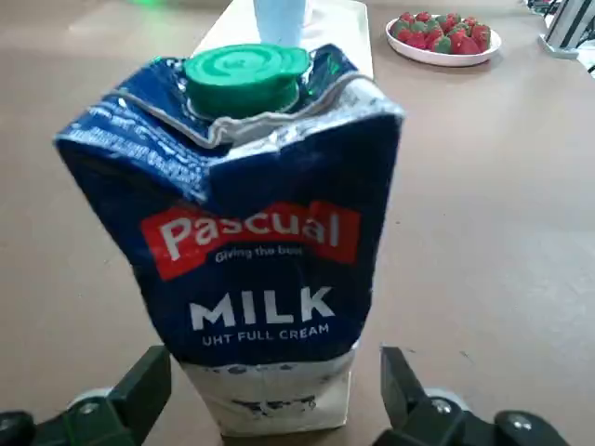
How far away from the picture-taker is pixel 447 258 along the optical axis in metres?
0.294

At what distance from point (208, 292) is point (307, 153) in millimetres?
56

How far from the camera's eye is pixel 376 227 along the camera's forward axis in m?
0.087

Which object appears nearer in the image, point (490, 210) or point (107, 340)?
point (107, 340)

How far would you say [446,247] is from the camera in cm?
30.2

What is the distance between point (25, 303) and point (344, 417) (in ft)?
0.775

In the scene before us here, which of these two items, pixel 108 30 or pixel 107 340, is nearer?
pixel 107 340

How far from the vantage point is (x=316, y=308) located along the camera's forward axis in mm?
113

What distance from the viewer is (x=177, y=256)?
0.092m

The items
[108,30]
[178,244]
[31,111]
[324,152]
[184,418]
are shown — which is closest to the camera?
[324,152]

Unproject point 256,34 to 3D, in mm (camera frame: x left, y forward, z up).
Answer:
(70, 590, 313)

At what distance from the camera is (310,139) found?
0.066m

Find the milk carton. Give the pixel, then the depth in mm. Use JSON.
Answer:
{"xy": [256, 242], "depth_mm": 96}

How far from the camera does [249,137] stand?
0.084 metres

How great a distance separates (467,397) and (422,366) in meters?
0.030

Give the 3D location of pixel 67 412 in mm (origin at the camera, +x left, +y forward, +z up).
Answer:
(61, 94, -50)

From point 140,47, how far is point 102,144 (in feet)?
2.018

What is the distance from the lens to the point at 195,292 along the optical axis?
102 millimetres
